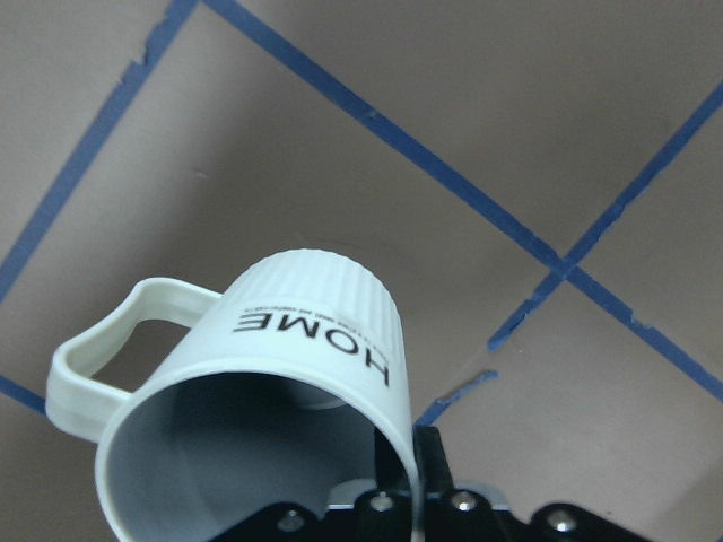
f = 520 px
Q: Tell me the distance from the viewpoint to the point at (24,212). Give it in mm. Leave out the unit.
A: 266
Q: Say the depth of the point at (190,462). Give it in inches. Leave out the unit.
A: 6.8
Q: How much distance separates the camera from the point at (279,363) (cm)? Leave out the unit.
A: 12.2
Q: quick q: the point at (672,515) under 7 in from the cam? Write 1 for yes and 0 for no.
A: 0
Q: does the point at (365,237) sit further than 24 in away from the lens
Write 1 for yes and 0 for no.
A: 0
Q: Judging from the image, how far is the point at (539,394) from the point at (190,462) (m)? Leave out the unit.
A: 0.223
